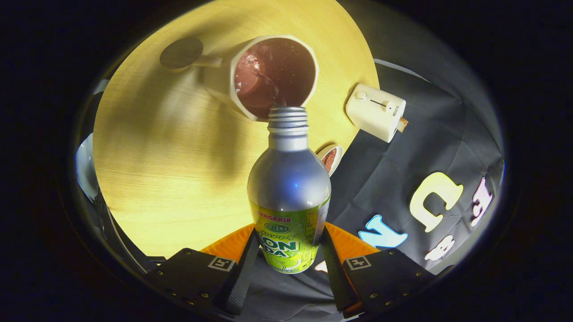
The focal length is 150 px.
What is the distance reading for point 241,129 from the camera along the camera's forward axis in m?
0.241

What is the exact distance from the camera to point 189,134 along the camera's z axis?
0.590ft

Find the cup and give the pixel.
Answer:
[268,76]

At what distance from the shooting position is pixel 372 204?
62.9 cm

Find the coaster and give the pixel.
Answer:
(181, 52)

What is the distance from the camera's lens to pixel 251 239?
0.109 meters

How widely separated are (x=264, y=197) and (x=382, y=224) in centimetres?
76.9

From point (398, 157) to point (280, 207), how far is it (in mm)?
734

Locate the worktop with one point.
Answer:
[156,147]

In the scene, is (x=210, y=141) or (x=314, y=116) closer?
(x=210, y=141)

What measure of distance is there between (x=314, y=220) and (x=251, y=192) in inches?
1.91

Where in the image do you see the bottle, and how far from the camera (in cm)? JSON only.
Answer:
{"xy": [289, 192], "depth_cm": 8.4}

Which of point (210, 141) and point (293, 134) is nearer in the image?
point (293, 134)

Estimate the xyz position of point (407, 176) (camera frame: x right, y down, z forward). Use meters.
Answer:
(0.576, 0.053, 0.548)

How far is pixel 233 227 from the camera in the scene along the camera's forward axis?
1.293 ft

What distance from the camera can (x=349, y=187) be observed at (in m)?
0.695

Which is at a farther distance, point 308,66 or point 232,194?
point 232,194

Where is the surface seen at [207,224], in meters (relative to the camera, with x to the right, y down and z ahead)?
(-0.213, 0.168, 0.305)

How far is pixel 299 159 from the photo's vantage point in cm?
9.0

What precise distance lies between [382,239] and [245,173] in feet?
2.549

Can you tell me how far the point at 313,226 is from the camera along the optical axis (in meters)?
0.099
